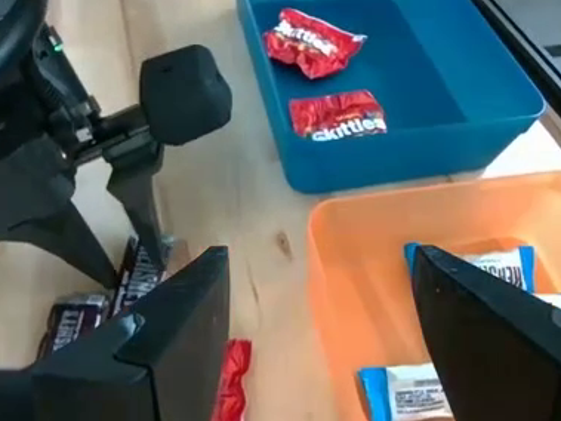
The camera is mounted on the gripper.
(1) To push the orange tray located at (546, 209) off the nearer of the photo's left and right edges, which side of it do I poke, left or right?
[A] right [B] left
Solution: [B] left
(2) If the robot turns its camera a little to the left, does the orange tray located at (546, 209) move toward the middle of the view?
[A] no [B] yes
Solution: [A] no
